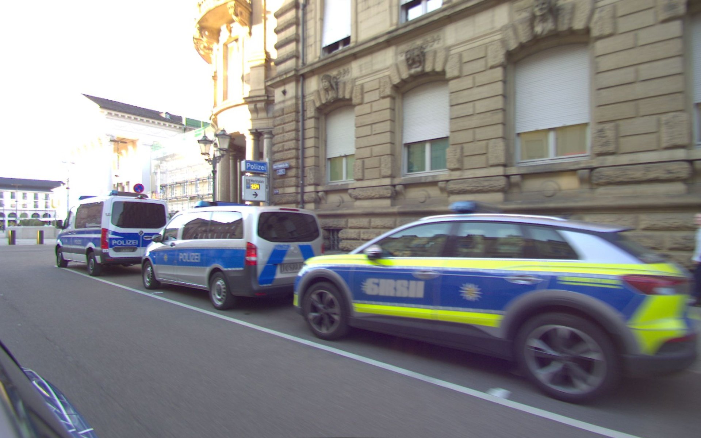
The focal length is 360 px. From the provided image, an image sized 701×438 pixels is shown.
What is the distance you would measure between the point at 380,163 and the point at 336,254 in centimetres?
722

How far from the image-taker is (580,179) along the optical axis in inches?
338

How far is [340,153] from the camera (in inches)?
546

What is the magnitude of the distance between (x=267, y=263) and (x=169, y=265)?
9.70 ft

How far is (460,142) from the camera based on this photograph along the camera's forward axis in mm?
10229

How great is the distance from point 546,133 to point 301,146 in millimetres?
8504

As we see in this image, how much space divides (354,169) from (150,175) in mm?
58971

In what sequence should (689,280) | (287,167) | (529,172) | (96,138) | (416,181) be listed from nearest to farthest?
1. (689,280)
2. (529,172)
3. (416,181)
4. (287,167)
5. (96,138)

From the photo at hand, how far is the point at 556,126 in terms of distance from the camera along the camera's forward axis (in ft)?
30.1

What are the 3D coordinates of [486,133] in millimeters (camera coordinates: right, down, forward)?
(3792, -2212, 9780)

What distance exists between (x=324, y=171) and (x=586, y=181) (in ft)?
28.6

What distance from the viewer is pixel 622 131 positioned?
7.90 m

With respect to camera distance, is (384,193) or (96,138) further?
(96,138)

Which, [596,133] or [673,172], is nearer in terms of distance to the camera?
[673,172]

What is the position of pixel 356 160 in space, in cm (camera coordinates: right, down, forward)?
(41, -194, 1268)

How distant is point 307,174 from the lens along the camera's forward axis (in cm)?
1431

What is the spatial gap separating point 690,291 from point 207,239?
6.73 meters

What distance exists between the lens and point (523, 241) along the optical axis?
340 cm

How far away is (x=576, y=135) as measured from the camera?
355 inches

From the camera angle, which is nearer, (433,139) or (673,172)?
(673,172)

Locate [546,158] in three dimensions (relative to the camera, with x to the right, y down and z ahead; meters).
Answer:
(5.19, -1.49, 9.41)

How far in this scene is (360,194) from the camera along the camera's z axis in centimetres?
1243

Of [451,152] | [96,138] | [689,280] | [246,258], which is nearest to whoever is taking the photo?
[689,280]
